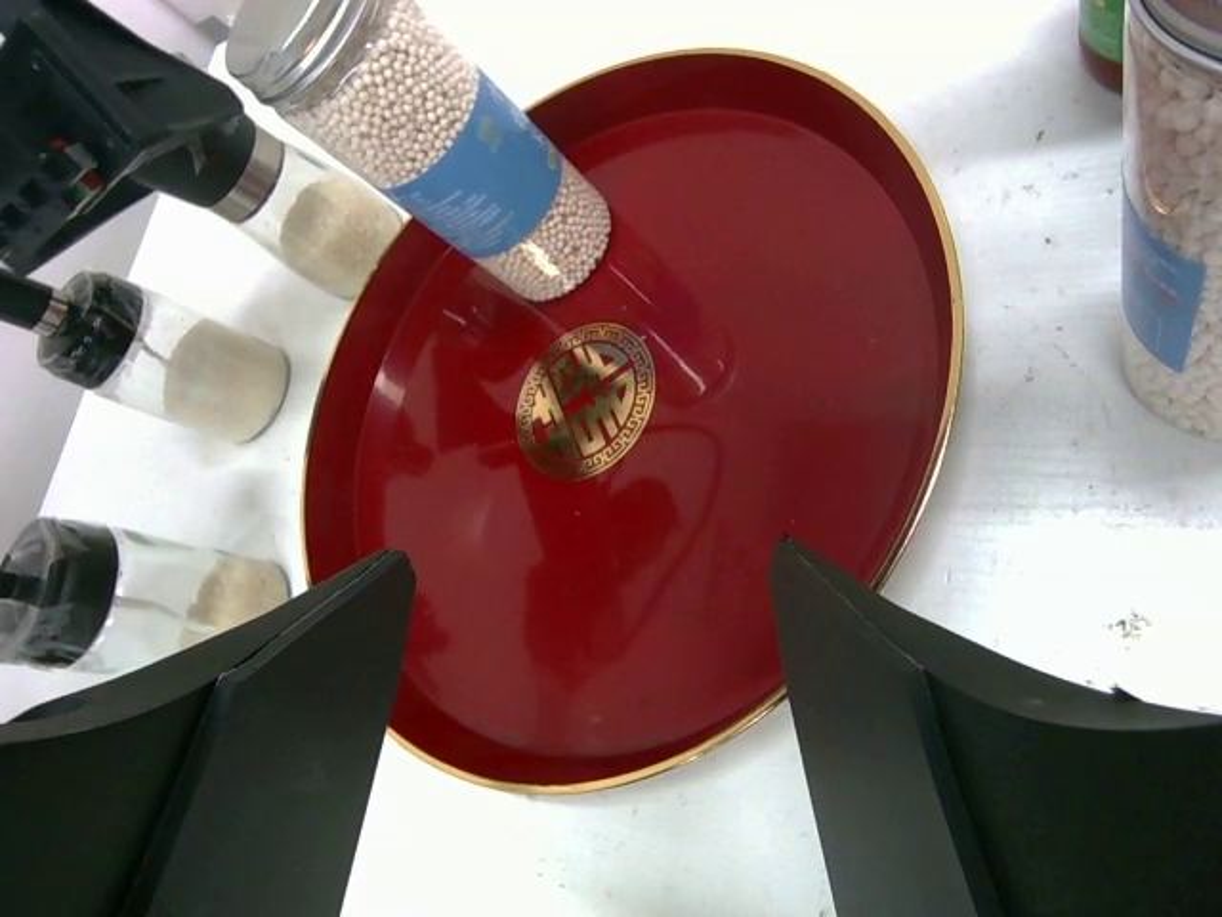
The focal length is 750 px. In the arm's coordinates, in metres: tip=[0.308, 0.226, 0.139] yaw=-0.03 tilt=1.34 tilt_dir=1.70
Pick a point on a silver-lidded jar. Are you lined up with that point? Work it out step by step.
Silver-lidded jar: pixel (363, 75)
Spot straight below the gripper: (800, 648)
Offset right in the picture ≈ -0.071 m
Offset up in the picture ≈ 0.163 m
Picture right, in the arm's axes = (cos(yaw), sin(yaw)) = (cos(-0.03), sin(-0.03)) = (1.000, -0.030)
Picture up, in the arm's axes = (-sin(yaw), cos(yaw)) = (0.030, 1.000)
Move = offset right × picture right + offset up × picture up = -0.071 × (1.000, -0.030) + 0.163 × (0.030, 1.000) = (-0.066, 0.165) m
Goal = tip + move = (0.308, 0.226) + (-0.066, 0.165) = (0.242, 0.391) m
Length of the move = √((-0.066)² + 0.165²) = 0.178 m
Lined up (within 0.02 m)? 0.178 ≥ 0.02, so no
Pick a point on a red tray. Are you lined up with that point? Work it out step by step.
Red tray: pixel (770, 310)
Spot straight below the gripper: (800, 648)
Offset right in the picture ≈ 0.005 m (measured in the arm's xy plane; from this camera angle, the point appears left of the landing spot)
Offset up in the picture ≈ 0.122 m
Picture right, in the arm's axes = (cos(yaw), sin(yaw)) = (cos(-0.03), sin(-0.03)) = (1.000, -0.030)
Picture up, in the arm's axes = (-sin(yaw), cos(yaw)) = (0.030, 1.000)
Move = offset right × picture right + offset up × picture up = 0.005 × (1.000, -0.030) + 0.122 × (0.030, 1.000) = (0.009, 0.122) m
Goal = tip + move = (0.308, 0.226) + (0.009, 0.122) = (0.317, 0.348) m
Length of the move = √(0.009² + 0.122²) = 0.122 m
Lined up (within 0.02 m)? 0.122 ≥ 0.02, so no
